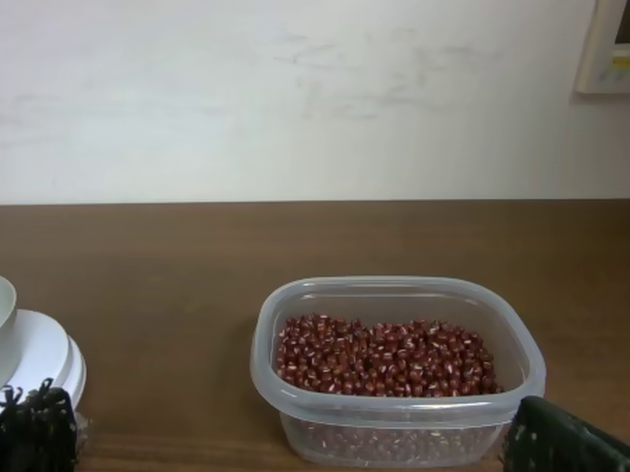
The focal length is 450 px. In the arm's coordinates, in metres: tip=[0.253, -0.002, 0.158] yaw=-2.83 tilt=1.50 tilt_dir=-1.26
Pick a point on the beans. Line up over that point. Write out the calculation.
Beans: at (385, 357)
Going straight down, the gripper lands: below the image
Gap right in the image: about 0.050 m
Gap up in the image: about 0.150 m
Image right, in the arm's axes = (cos(yaw), sin(yaw)) = (cos(-2.83), sin(-2.83)) = (-0.952, -0.307)
Image up, in the arm's axes = (-sin(yaw), cos(yaw)) = (0.307, -0.952)
Move = gap right * image right + gap up * image up = 0.050 * (-0.952, -0.307) + 0.150 * (0.307, -0.952) = (-0.002, -0.158) m
Goal = tip + move = (0.253, -0.002) + (-0.002, -0.158) = (0.251, -0.160) m
Distance to move = sqrt((-0.002)^2 + (-0.158)^2) = 0.158 m
Lined up already (within 0.02 m)? 0.158 >= 0.02, so no
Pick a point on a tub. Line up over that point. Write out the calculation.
Tub: at (399, 423)
Going straight down, the gripper lands: below the image
Gap right in the image: about 0.046 m
Gap up in the image: about 0.087 m
Image right, in the arm's axes = (cos(yaw), sin(yaw)) = (cos(-2.83), sin(-2.83)) = (-0.952, -0.307)
Image up, in the arm's axes = (-sin(yaw), cos(yaw)) = (0.307, -0.952)
Move = gap right * image right + gap up * image up = 0.046 * (-0.952, -0.307) + 0.087 * (0.307, -0.952) = (-0.017, -0.097) m
Goal = tip + move = (0.253, -0.002) + (-0.017, -0.097) = (0.236, -0.099) m
Distance to move = sqrt((-0.017)^2 + (-0.097)^2) = 0.098 m
Lined up already (within 0.02 m)? 0.098 >= 0.02, so no
